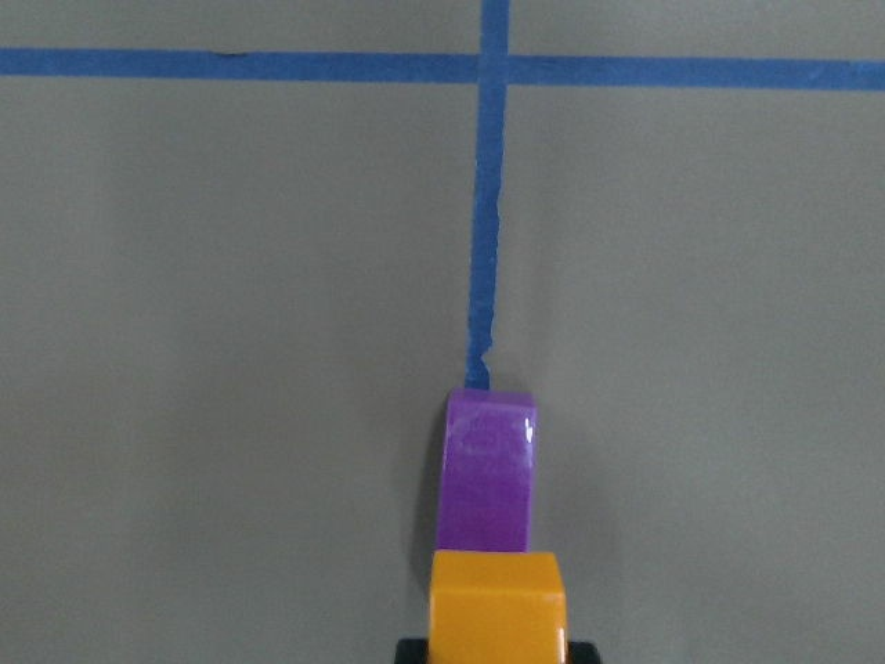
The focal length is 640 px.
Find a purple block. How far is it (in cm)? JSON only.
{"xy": [487, 471], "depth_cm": 21.2}
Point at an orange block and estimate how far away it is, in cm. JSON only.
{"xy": [495, 606], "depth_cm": 14.5}
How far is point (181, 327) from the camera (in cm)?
24.7
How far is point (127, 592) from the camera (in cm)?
26.4
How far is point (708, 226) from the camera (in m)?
0.226
